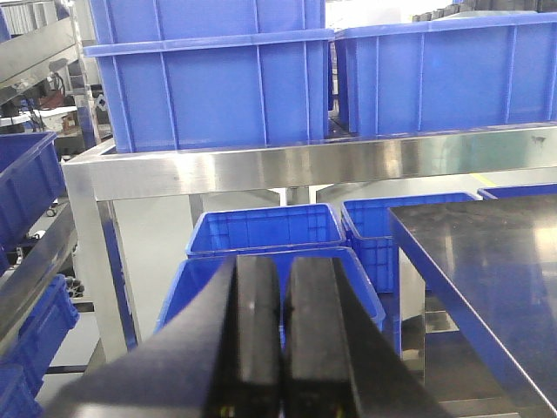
Seen from the camera, point (88, 200) lies at a depth of 592 mm.
Seen from the camera, point (509, 307) lies at a depth of 380 mm.
Seen from the camera, point (255, 124) lies at a depth of 636 mm.
Seen from the camera, point (530, 85) lies at a depth of 656 mm.
Seen from the camera, point (85, 226) lies at a depth of 604 mm.
Seen from the camera, point (501, 352) lies at a depth of 330 mm.
The range from the camera to point (234, 31) is 599 mm.
